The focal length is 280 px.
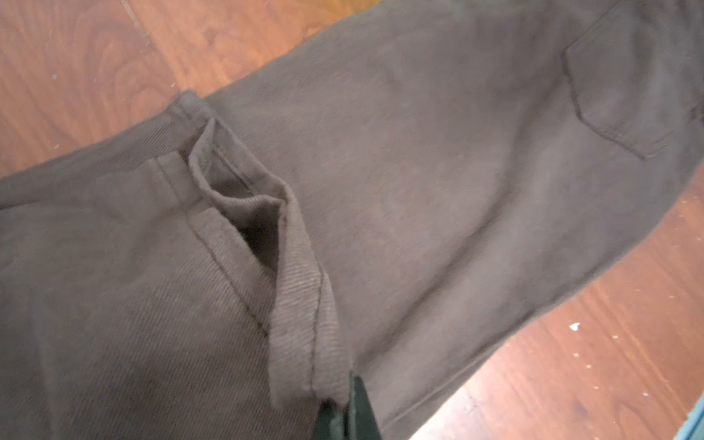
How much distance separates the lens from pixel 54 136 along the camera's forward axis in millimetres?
170

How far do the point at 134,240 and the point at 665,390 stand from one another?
1.304 feet

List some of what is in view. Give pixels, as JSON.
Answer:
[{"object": "hem", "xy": [298, 315]}]

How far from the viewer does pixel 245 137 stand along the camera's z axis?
193 millimetres

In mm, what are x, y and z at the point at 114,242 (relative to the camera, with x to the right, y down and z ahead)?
(-143, 13, 167)

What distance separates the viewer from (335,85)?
8.64 inches

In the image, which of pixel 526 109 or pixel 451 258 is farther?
pixel 526 109

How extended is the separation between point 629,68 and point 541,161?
0.136 meters

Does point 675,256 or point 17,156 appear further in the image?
point 675,256

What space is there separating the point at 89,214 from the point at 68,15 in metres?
0.132

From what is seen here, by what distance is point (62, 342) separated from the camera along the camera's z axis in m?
0.146

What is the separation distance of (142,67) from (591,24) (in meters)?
0.381

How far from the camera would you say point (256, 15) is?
0.225 meters

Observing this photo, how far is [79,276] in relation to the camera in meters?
0.158

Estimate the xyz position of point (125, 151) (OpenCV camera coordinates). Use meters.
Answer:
(-0.143, -0.040, 0.177)

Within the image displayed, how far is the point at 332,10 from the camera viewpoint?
0.243 m

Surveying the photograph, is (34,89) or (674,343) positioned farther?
(674,343)

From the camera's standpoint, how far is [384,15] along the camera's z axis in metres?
0.245
